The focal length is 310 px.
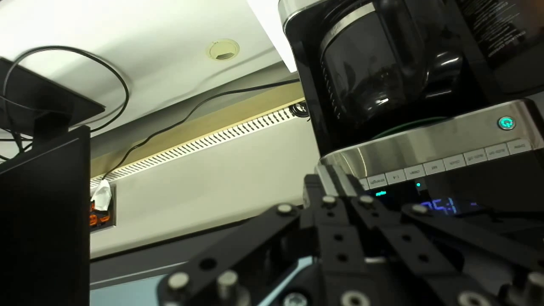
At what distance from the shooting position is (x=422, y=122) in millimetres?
292

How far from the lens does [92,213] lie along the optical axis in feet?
2.77

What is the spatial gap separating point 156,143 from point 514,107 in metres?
0.73

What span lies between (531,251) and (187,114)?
785mm

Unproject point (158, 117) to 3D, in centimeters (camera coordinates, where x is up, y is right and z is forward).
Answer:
(9.7, -30.9, 84.5)

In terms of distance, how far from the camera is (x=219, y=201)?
736mm

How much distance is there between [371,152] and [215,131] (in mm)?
499

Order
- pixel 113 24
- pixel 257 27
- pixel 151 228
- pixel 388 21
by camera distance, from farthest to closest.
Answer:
pixel 151 228, pixel 257 27, pixel 113 24, pixel 388 21

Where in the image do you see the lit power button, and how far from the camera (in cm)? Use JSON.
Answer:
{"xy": [507, 122], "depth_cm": 25.6}

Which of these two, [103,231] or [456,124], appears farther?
[103,231]

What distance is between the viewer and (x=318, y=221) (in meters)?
0.11

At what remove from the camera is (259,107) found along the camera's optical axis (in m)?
0.70

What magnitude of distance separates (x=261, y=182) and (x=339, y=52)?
0.40 m

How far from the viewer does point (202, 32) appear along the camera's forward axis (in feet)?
2.03

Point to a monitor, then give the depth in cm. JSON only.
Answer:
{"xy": [42, 220], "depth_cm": 50.9}

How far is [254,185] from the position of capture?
2.343 ft

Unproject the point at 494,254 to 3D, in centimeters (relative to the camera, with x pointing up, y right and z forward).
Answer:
(-3.2, 7.1, 9.9)

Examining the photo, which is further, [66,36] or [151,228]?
[151,228]

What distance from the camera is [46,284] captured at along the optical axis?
1.537 feet
